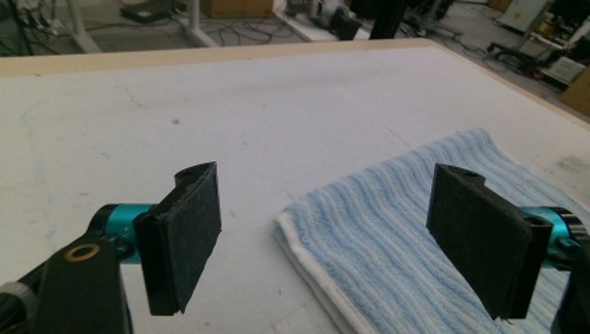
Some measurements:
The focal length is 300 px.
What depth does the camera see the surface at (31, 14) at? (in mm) 1502
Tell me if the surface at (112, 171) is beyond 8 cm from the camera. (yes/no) yes
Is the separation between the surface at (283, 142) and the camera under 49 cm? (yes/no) yes
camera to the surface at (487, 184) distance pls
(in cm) 27.4
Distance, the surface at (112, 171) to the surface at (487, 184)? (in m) 0.304
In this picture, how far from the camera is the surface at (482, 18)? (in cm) 392.8
